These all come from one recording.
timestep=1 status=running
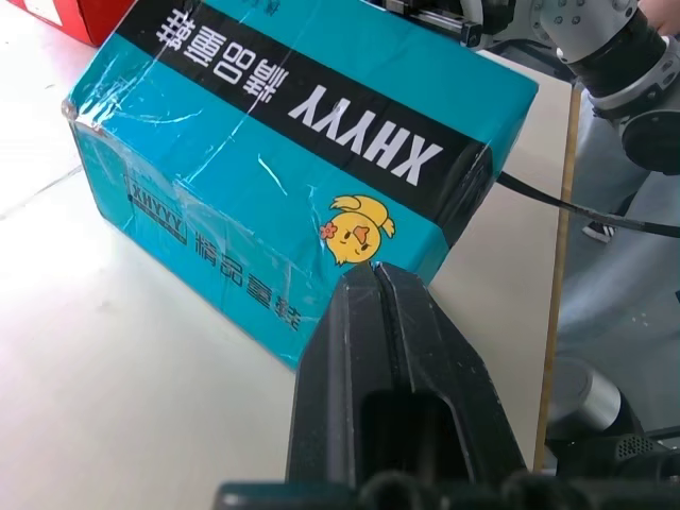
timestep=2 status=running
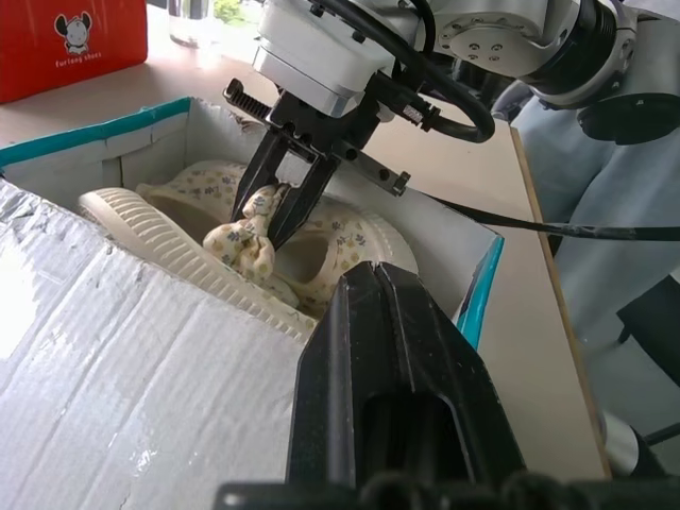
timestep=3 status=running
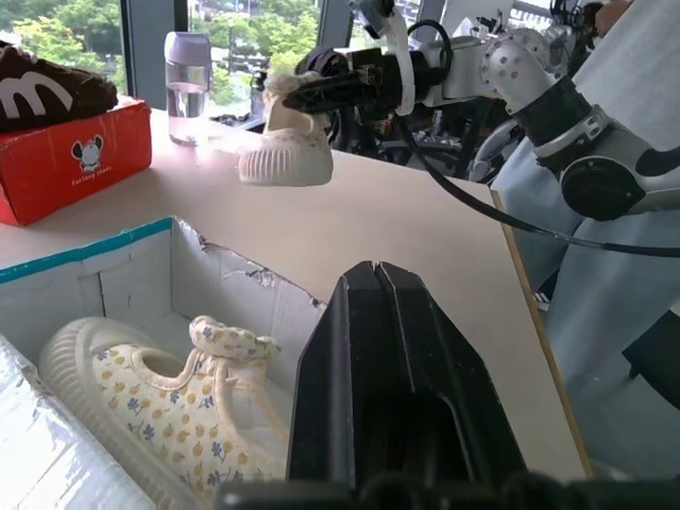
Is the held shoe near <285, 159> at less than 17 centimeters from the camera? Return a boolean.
False

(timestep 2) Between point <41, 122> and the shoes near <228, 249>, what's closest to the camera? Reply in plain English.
The closer one is the shoes near <228, 249>.

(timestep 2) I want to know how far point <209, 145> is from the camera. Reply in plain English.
About 27.8 centimeters from the camera.

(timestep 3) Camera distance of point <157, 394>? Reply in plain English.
Its depth is about 20.9 centimeters.

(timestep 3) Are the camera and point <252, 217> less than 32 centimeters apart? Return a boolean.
False

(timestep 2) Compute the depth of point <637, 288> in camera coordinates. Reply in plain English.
Approximately 77.3 centimeters.

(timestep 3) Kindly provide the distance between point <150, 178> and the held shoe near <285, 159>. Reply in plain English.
It's about 27.6 centimeters.

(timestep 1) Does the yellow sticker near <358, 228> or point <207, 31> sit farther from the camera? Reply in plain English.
Point <207, 31> is farther.

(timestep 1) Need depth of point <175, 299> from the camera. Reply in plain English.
About 26.7 centimeters.

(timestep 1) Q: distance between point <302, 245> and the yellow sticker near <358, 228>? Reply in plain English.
roughly 2.5 centimeters

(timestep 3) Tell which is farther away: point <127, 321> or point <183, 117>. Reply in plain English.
That's point <183, 117>.

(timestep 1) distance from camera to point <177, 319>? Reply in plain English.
26.0 centimeters or so.

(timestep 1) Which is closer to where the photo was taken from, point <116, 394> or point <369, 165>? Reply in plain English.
Point <369, 165> is in front.

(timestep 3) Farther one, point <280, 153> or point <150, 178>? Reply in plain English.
Point <150, 178>.

